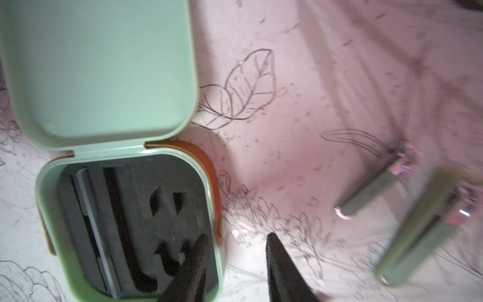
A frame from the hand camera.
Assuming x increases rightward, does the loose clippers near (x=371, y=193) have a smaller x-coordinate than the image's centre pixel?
no
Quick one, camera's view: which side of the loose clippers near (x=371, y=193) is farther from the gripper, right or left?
right
